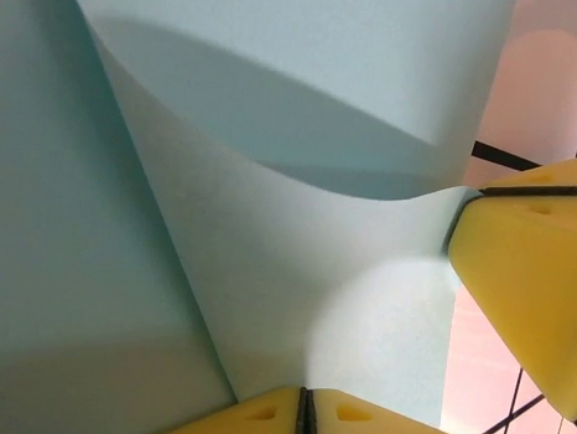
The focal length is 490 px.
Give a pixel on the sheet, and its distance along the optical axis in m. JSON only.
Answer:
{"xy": [279, 94], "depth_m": 0.077}

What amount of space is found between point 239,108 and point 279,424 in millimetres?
48

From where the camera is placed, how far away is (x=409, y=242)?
4.13 inches

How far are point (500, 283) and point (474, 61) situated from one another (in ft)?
0.180

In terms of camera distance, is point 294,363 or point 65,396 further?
point 294,363

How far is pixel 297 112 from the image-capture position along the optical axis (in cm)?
8.1

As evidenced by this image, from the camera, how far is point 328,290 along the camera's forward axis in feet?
0.301

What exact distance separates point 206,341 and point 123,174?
0.030 metres

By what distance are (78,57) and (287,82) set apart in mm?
33

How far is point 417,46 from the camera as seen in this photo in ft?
0.325

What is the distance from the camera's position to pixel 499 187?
4.00 inches

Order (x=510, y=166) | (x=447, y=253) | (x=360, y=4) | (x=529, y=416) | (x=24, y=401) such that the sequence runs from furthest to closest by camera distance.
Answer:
(x=529, y=416) → (x=510, y=166) → (x=447, y=253) → (x=360, y=4) → (x=24, y=401)

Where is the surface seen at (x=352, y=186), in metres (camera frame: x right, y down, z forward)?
(0.012, -0.006, 0.094)

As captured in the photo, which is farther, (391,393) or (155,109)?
(391,393)

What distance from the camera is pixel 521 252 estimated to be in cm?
8.9

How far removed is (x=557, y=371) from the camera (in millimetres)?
83

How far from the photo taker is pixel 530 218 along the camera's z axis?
0.088 m

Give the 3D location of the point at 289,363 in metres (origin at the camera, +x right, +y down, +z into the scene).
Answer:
(0.000, 0.027, 0.089)
